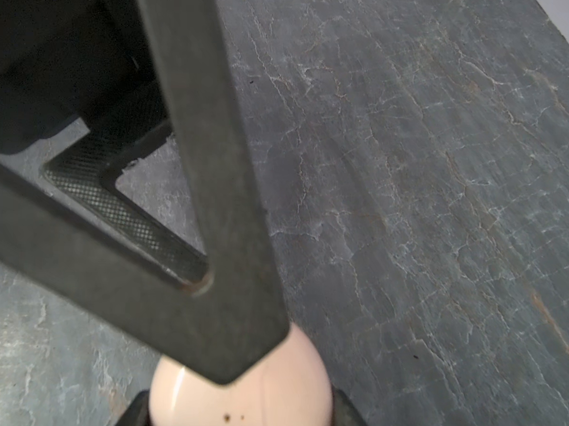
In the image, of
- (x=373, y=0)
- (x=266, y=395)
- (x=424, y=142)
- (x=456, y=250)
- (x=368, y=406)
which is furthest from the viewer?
(x=373, y=0)

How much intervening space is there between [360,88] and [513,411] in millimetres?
239

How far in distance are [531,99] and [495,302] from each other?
0.714 ft

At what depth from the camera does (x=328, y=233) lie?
22.3 cm

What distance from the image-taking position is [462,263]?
23.9 centimetres

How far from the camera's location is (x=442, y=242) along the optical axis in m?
0.243

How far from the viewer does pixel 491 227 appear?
0.261 m

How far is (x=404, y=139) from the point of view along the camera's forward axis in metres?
0.284

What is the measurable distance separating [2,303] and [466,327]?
271mm

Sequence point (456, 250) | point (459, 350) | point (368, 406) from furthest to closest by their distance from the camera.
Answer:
point (456, 250) > point (459, 350) > point (368, 406)

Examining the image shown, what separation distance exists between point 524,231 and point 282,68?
0.725ft

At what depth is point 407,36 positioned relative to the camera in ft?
1.174

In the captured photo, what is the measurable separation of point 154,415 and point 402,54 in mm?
355

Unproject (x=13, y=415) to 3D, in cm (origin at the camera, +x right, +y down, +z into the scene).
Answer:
(-12.8, 9.0, 12.9)

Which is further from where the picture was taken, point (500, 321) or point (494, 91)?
point (494, 91)

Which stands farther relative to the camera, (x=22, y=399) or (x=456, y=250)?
(x=456, y=250)

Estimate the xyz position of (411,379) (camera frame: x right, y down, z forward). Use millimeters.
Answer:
(70, 88, 191)

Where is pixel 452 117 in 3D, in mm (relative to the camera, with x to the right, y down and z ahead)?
(142, -77, 311)

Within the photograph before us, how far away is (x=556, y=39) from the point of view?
1.387 feet

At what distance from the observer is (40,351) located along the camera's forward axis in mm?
144

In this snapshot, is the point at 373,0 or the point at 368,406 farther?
the point at 373,0

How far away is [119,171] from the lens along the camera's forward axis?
9.8cm

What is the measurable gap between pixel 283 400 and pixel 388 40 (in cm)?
35.0
